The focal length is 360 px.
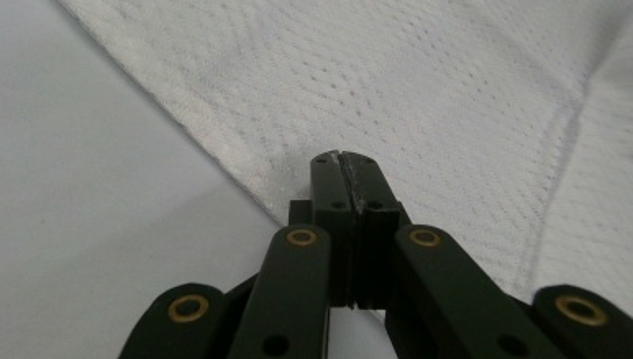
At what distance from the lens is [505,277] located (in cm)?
13.9

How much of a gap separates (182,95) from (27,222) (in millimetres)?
62

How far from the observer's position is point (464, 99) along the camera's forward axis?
6.56 inches

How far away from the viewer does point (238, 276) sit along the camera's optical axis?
11.0 cm

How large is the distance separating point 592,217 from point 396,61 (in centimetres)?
11.1

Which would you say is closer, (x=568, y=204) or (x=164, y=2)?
(x=164, y=2)

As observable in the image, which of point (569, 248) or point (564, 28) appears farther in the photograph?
point (564, 28)

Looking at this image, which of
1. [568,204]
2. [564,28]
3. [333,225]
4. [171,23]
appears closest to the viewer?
[333,225]

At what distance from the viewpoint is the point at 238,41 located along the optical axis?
14.1cm

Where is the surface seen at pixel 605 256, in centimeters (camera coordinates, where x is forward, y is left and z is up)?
(15.4, -12.3, -3.3)

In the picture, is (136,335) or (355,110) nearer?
(136,335)

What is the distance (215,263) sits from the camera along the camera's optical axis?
4.31 inches

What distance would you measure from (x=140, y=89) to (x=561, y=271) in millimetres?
177

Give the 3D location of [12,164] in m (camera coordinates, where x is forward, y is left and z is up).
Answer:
(0.102, 0.091, 0.004)

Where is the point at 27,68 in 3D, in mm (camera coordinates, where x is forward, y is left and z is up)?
(112, 95, 37)

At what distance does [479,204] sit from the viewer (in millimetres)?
147

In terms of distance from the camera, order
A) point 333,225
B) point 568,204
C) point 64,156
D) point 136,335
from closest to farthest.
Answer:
point 136,335, point 333,225, point 64,156, point 568,204

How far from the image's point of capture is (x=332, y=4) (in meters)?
0.164

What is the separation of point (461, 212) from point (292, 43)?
3.87 inches

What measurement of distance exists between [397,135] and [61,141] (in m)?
0.121

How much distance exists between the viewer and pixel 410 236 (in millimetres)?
75

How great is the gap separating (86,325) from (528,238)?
0.160m

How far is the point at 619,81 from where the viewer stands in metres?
0.201
